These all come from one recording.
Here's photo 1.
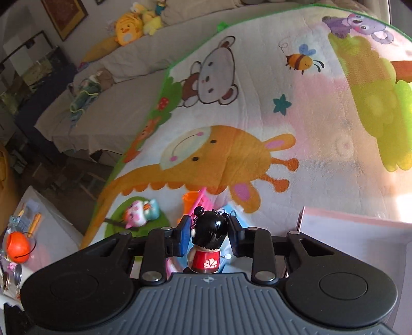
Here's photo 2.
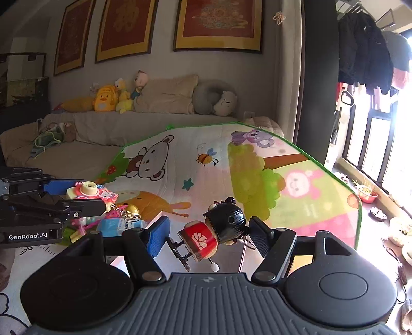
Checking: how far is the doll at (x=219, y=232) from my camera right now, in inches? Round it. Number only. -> 5
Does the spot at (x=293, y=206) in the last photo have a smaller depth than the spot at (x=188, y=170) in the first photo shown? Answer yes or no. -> no
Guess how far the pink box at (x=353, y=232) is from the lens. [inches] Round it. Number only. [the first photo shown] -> 8
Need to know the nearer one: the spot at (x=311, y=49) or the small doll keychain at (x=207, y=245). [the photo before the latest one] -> small doll keychain at (x=207, y=245)
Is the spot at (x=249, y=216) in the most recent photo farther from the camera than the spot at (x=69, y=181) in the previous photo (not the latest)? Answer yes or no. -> no
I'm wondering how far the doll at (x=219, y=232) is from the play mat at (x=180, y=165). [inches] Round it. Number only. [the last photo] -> 22
